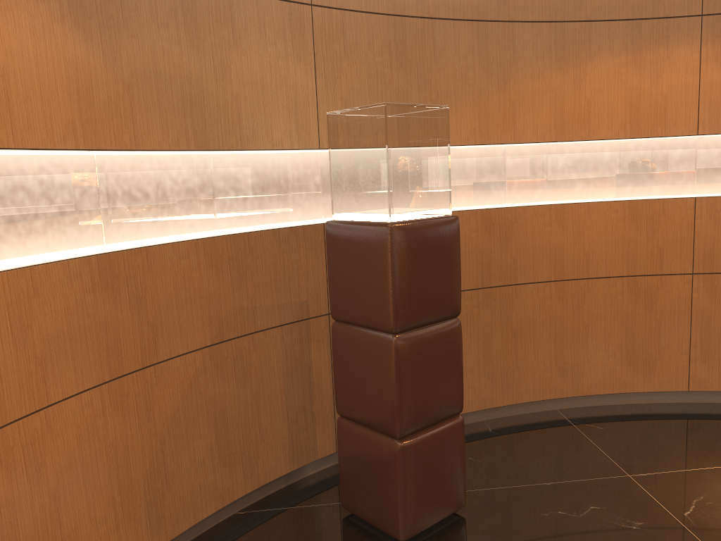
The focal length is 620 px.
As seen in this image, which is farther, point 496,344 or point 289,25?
point 496,344

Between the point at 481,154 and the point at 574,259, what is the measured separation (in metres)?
0.98

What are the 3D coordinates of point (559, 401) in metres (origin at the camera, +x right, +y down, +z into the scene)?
(1.40, 0.92, 4.40)

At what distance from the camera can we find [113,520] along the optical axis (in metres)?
2.56

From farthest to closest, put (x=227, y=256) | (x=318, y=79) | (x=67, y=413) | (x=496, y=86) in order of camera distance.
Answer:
(x=496, y=86), (x=318, y=79), (x=227, y=256), (x=67, y=413)

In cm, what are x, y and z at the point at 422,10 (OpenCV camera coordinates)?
(37, -152, 366)

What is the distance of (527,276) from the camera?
4154mm

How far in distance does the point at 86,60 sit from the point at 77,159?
38cm

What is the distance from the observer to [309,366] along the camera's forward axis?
3.48 m

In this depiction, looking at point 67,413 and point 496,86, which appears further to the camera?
point 496,86

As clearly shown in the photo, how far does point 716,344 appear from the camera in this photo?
4274mm

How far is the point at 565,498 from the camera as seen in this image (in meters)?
3.24

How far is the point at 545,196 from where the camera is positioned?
4.11 metres

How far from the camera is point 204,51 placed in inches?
113

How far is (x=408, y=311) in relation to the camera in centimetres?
273

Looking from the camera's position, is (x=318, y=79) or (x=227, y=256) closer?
(x=227, y=256)

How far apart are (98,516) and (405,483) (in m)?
1.29

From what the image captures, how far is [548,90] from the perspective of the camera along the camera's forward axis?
4.00 m

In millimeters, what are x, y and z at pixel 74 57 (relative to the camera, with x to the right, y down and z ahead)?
(-1070, -796, 2334)

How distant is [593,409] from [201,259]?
2.97 m

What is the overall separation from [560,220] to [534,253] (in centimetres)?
28

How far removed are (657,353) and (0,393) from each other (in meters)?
3.96

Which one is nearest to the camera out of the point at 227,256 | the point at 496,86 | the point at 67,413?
the point at 67,413
